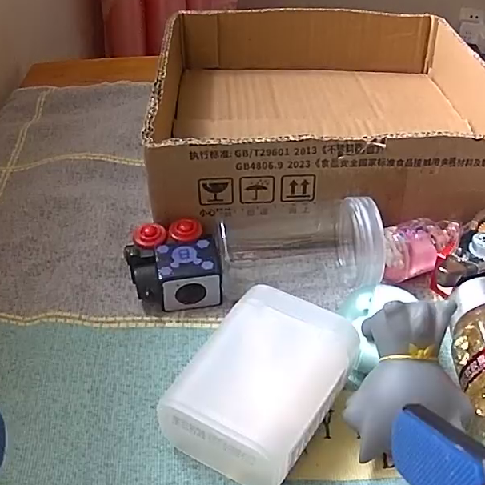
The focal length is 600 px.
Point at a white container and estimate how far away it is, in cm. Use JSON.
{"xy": [257, 389], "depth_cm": 25.5}
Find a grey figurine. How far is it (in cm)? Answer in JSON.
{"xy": [408, 374], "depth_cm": 25.3}
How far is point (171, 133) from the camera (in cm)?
43.8
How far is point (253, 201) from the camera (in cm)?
35.5
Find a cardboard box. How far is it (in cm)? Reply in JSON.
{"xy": [284, 111], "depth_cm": 48.1}
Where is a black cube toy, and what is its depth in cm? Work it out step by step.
Location: (173, 262)
Edges: (130, 271), (220, 259)
Span in the image = √((220 − 130)² + (271 − 259)²) = 91 px
Actual span ≈ 5.1 cm
Distance = focal length × actual span ÷ span in the image = 600 × 5.1 ÷ 91 = 33.6 cm
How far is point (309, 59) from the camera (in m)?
0.539
